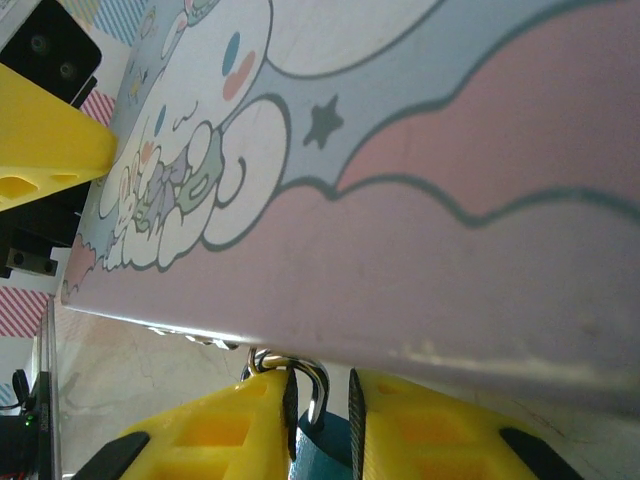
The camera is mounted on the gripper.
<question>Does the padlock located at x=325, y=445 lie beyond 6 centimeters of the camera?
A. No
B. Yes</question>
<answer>B</answer>
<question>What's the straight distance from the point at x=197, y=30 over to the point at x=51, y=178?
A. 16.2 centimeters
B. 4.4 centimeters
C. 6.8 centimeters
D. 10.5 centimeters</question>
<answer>C</answer>
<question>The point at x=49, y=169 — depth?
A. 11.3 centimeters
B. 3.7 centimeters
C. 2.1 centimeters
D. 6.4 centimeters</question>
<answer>A</answer>
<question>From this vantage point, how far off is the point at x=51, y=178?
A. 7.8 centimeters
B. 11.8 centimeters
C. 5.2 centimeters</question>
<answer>B</answer>
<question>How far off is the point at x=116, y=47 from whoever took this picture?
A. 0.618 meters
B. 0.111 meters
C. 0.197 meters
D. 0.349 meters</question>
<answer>A</answer>
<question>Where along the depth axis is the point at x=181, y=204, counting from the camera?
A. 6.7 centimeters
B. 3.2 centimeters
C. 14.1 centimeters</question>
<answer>A</answer>
